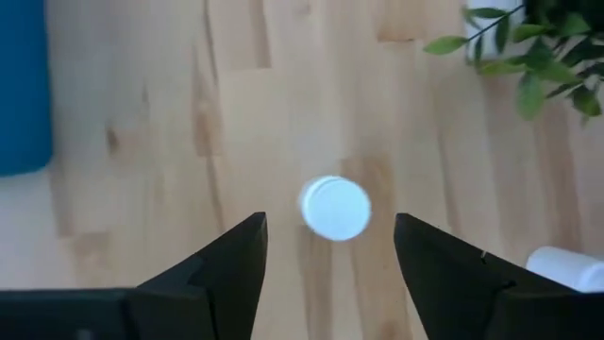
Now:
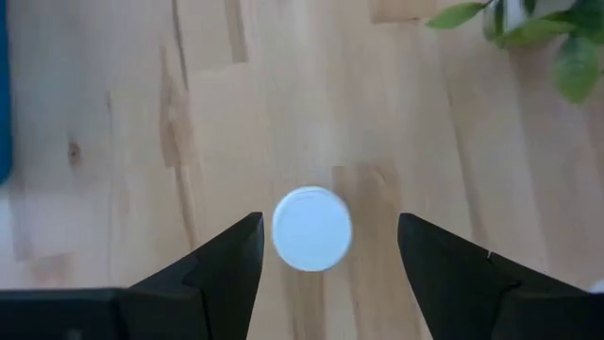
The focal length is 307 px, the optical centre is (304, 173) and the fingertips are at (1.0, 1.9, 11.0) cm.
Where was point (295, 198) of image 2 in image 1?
[326, 185]
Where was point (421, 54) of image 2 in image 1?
[414, 70]
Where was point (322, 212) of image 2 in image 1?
[345, 197]
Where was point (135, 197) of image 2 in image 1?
[169, 182]
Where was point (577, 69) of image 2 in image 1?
[529, 96]
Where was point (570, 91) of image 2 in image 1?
[524, 115]
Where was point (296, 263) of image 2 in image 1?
[327, 232]
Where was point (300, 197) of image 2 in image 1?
[330, 184]
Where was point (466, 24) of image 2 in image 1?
[453, 53]
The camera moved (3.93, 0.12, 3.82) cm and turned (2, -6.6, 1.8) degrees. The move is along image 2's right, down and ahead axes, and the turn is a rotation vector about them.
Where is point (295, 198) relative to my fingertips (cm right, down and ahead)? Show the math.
In image 1: (326, 185)
Lens distortion: small
Without the rotation = (326, 185) rotated by (-2, 6.6, -1.8) degrees = (363, 195)
Parallax in x = 363 - 295 = 68 px
Pixels from centre = 363 - 304 = 59 px
Depth = (focal length * move right - pixels from centre * move ahead) / parallax = (307 * 3.93 - 59 * 3.82) / 68 = (1206.51 - 225.38) / 68 = 981.13 / 68 = 14.4 cm
Right of the camera = (x - centre x) * depth / focal length = (295 - 304) * 14.4 / 307 = -0.4 cm
Down from the camera = (y - centre y) * depth / focal length = (198 - 173) * 14.4 / 307 = 1.2 cm
From the fingertips = (right, down, depth) - fingertips = (-0.4, 1.2, 14.4) - (1.0, 1.9, 11.0) = (-1.4, -0.7, 3.4) cm
Between the fingers? no
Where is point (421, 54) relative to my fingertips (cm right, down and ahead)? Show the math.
In image 1: (414, 70)
Lens distortion: small
Without the rotation = (414, 70) rotated by (-2, 6.6, -1.8) degrees = (451, 73)
Parallax in x = 451 - 421 = 30 px
Pixels from centre = 451 - 304 = 147 px
Depth = (focal length * move right - pixels from centre * move ahead) / parallax = (307 * 3.93 - 147 * 3.82) / 30 = (1206.51 - 561.54) / 30 = 644.97 / 30 = 21.5 cm
Right of the camera = (x - centre x) * depth / focal length = (421 - 304) * 21.5 / 307 = 8.2 cm
Down from the camera = (y - centre y) * depth / focal length = (54 - 173) * 21.5 / 307 = -8.3 cm
From the fingertips = (right, down, depth) - fingertips = (8.2, -8.3, 21.5) - (1.0, 1.9, 11.0) = (7.2, -10.2, 10.5) cm
Between the fingers? no
